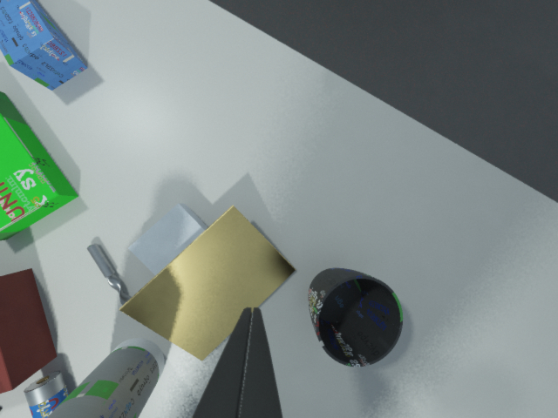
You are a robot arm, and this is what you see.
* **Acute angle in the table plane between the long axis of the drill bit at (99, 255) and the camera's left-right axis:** 60 degrees
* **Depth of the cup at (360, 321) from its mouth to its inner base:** 5.9 centimetres
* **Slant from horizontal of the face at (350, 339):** 82 degrees
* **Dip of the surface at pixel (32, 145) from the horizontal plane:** 90 degrees
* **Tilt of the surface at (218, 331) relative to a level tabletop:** 18 degrees
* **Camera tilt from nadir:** 6 degrees
